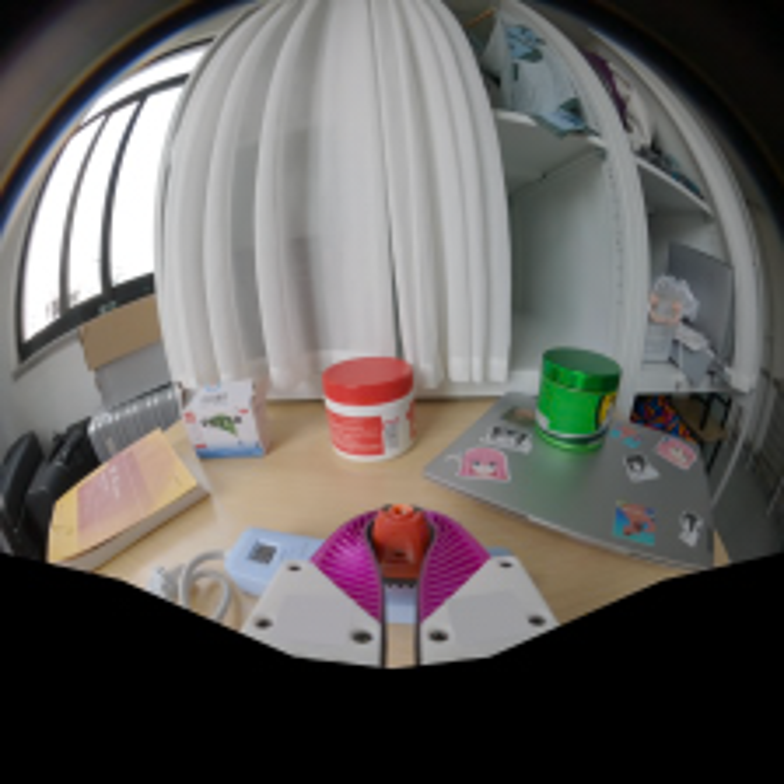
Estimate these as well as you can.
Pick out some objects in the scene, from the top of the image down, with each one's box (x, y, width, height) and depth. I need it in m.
green jar: [536, 346, 87, 106], 0.250 m
red and white jar: [322, 357, 91, 105], 0.284 m
cardboard box: [182, 382, 88, 76], 0.309 m

